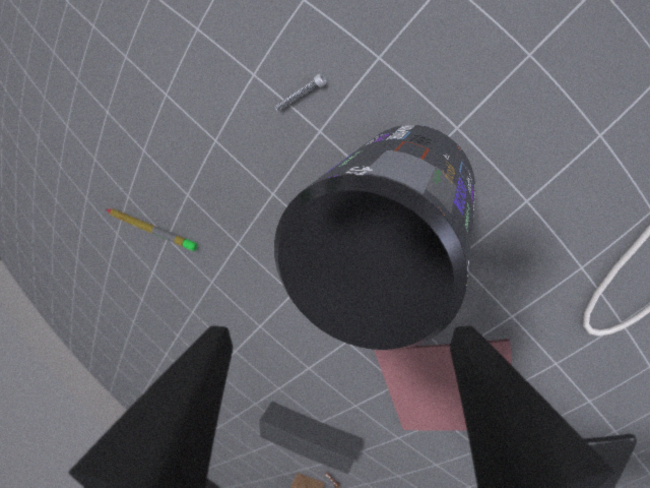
What's the extra depth of the block at pixel column 309, row 437 beyond the bolt at pixel column 302, row 92? 5.5 inches
I'm trying to tell which is farther from the camera, the pen at pixel column 154, row 230 or the can at pixel column 382, row 241. the pen
Checking: how far is the tile at pixel column 428, row 385 from my camera right now? 11.4 inches
Estimate depth: the spot at pixel column 445, row 159. 6.3 inches
Estimate the distance between the camera and the spot at pixel column 29, row 75. 12.7 inches
what depth is the spot at pixel column 349, row 196 at 4.7 inches
the depth at the spot at pixel column 460, row 80? 7.2 inches
Checking: how far is the spot at pixel column 244, row 177 from my camera right now? 10.5 inches
